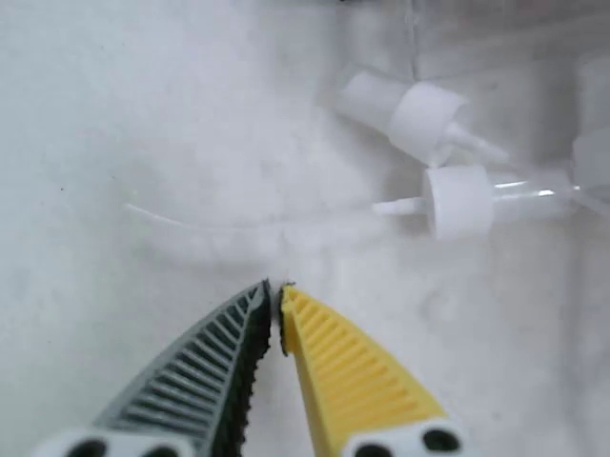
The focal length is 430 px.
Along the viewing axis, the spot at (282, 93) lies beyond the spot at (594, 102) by thirty-eight millimetres.
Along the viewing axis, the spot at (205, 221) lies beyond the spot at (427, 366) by thirty-six millimetres.
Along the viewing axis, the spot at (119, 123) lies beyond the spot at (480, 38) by fifty millimetres.
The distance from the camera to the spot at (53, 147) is two hundred fourteen millimetres.
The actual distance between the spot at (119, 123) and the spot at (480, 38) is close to one hundred fifty-eight millimetres.
